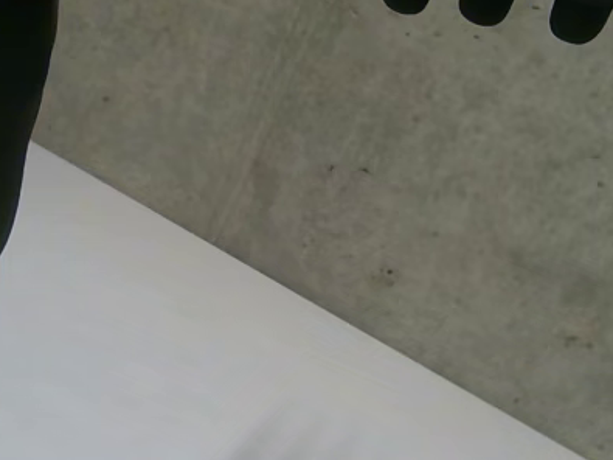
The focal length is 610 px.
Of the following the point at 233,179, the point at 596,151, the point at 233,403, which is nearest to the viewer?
the point at 233,403

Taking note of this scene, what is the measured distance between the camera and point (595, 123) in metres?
0.607

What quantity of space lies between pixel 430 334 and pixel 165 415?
36.5 centimetres

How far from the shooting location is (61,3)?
0.780 metres

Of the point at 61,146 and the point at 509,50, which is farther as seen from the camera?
the point at 61,146

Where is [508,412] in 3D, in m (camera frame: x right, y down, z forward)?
(0.222, 0.201, 0.676)

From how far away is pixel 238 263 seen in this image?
2.423 feet

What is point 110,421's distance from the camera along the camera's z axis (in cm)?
38.3

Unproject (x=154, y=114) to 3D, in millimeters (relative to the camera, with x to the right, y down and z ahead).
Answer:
(-190, -145, 762)

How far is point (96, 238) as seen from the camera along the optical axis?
0.625 m

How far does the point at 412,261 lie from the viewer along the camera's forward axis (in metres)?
0.685

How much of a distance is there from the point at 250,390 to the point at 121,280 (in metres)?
0.168

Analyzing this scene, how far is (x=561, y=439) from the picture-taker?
2.171 ft

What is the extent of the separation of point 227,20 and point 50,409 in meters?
0.497

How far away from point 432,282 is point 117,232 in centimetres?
35.0

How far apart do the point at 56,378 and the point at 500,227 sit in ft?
1.503

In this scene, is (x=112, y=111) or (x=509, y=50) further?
(x=112, y=111)

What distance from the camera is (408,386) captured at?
628 millimetres

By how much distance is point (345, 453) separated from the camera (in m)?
0.465

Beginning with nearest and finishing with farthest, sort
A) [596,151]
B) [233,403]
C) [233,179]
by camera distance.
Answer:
[233,403], [596,151], [233,179]

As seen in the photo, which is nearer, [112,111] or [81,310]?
[81,310]

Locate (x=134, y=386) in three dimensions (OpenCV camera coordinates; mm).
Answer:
(-121, 109, 426)

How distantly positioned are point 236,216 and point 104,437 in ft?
1.331
